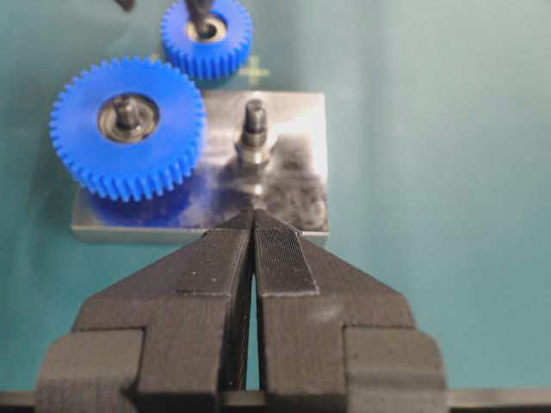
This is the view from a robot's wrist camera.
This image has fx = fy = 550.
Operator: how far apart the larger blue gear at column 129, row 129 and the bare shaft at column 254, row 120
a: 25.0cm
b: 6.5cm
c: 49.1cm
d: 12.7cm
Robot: b
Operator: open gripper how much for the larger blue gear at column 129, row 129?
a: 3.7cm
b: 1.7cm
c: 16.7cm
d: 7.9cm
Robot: d
